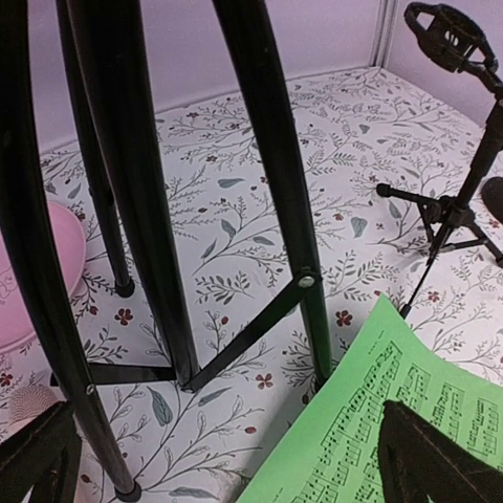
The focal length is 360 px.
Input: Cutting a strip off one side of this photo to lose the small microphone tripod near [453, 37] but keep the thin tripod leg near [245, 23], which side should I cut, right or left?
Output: Right
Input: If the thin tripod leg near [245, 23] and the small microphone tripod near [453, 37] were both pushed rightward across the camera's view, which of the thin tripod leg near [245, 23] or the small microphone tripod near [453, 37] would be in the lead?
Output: The small microphone tripod
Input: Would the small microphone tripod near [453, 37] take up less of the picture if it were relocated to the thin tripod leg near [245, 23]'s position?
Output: No
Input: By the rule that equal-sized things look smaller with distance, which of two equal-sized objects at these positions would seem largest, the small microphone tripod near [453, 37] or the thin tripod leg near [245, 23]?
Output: The thin tripod leg
